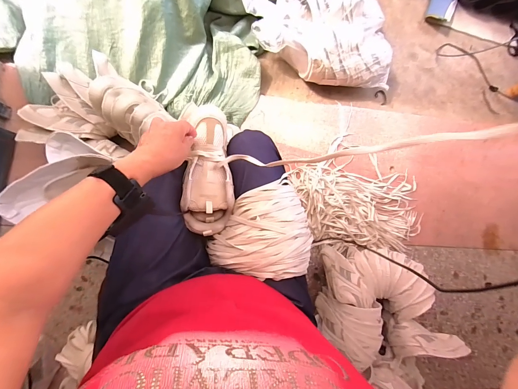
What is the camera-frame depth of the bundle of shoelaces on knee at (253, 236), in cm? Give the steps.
Edges: (207, 241), (312, 241)
Actual span parallel to the image plane ≈ 18.0 cm
Span in pixels = 312 - 207 = 105 px
Focal length ≈ 260 px
Depth = focal length * actual span / span in pixels = 260 * 18.0 / 105 = 44.6 cm
